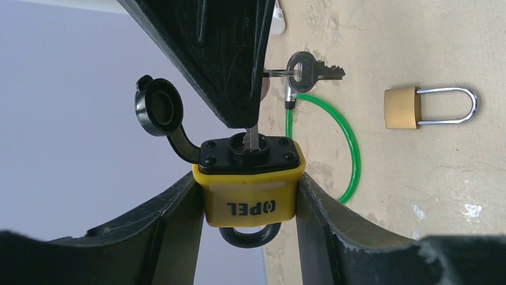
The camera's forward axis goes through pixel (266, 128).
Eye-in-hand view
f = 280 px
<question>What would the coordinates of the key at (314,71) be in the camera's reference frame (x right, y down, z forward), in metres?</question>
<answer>[0.023, -0.027, 0.136]</answer>
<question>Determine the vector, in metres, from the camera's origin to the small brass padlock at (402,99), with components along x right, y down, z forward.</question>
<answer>[0.185, -0.040, 0.383]</answer>
